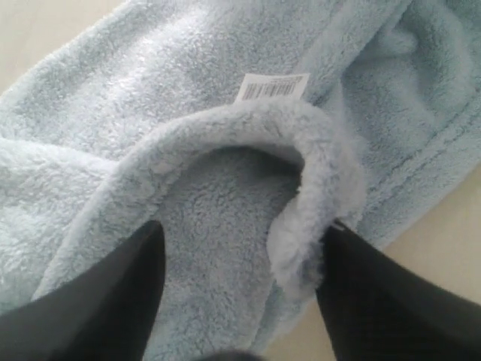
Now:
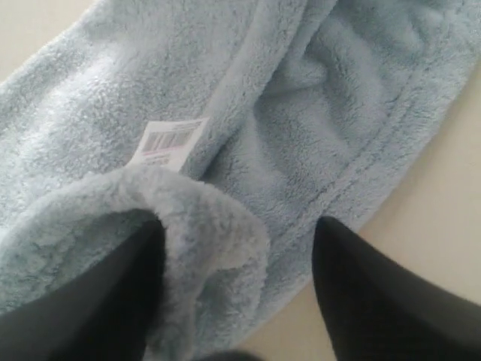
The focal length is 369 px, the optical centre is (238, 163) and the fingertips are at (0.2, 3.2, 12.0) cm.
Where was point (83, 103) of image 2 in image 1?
[178, 51]
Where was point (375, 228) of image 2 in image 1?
[456, 200]
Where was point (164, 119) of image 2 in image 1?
[257, 73]
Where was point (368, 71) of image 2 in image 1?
[460, 45]
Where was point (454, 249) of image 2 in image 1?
out of view
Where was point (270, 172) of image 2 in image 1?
[354, 137]
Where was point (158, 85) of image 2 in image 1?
[251, 40]
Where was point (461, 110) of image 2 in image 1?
out of view
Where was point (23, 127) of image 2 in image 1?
[109, 72]
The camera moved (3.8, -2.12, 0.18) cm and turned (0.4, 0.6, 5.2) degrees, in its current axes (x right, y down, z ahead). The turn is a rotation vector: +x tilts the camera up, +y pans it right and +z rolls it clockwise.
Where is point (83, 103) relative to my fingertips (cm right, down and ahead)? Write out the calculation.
Same point in image 1: (178, 51)
Lens distortion: small
Corrected for the turn = (178, 51) rotated by (-0.4, -0.6, -5.2) degrees = (164, 60)
Disparity in x = 164 - 83 = 81 px
Pixels from centre = 164 - 238 = -74 px
Depth = (focal length * move right - pixels from centre * move ahead) / disparity = (369 * 3.8 - (-74) * 0.18) / 81 = (1402.2 - (-13.32)) / 81 = 1415.52 / 81 = 17.5 cm
Right of the camera = (x - centre x) * depth / focal length = (83 - 238) * 17.5 / 369 = -7.4 cm
Down from the camera = (y - centre y) * depth / focal length = (103 - 163) * 17.5 / 369 = -2.8 cm
From the fingertips = (right, down, depth) - fingertips = (-7.4, -2.8, 17.5) - (0.2, 3.2, 12.0) = (-7.6, -6.0, 5.5) cm
Between the fingers? no
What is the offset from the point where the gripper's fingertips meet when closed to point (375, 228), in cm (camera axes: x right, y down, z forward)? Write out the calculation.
Same point in image 1: (456, 200)
Lens distortion: small
Corrected for the turn = (456, 200) rotated by (-0.4, -0.6, -5.2) degrees = (453, 183)
Disparity in x = 453 - 375 = 78 px
Pixels from centre = 453 - 238 = 215 px
Depth = (focal length * move right - pixels from centre * move ahead) / disparity = (369 * 3.8 - 215 * 0.18) / 78 = (1402.2 - 38.7) / 78 = 1363.5 / 78 = 17.5 cm
Right of the camera = (x - centre x) * depth / focal length = (375 - 238) * 17.5 / 369 = 6.5 cm
Down from the camera = (y - centre y) * depth / focal length = (228 - 163) * 17.5 / 369 = 3.1 cm
From the fingertips = (right, down, depth) - fingertips = (6.5, 3.1, 17.5) - (0.2, 3.2, 12.0) = (6.3, -0.1, 5.5) cm
Between the fingers? no
